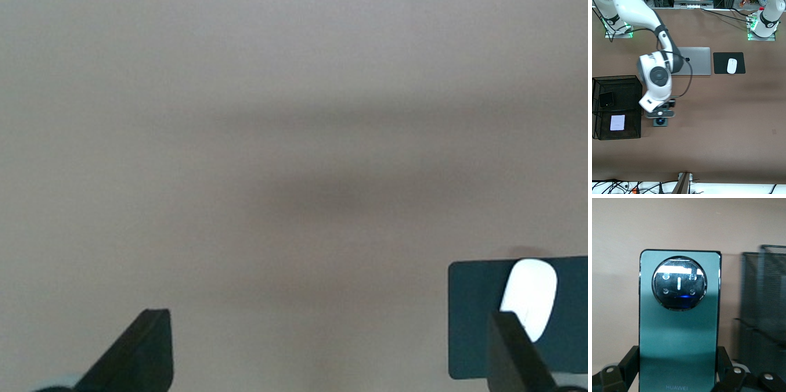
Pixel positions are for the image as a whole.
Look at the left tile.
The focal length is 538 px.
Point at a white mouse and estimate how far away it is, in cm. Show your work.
Position in the image: (530, 295)
Edges: (505, 290), (551, 305)
Apparent size = sqrt((551 - 505)^2 + (305 - 290)^2) = 48 px
Physical size: about 5.9 cm
Depth = focal length * physical size / apparent size = 538 * 5.9 / 48 = 66.1 cm
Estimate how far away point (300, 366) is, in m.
0.668
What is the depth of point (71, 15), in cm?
57.4
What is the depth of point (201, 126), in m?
0.600
